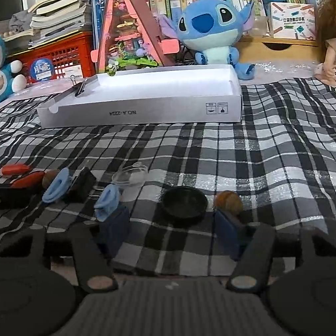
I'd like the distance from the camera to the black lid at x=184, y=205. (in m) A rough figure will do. Estimated at 0.18 m.
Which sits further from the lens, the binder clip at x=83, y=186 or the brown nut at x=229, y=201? The binder clip is more distant.
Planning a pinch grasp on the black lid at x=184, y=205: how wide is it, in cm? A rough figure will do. Around 3 cm across.
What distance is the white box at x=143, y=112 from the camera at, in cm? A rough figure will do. 31 cm.
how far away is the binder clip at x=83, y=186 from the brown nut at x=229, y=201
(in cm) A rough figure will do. ~12 cm
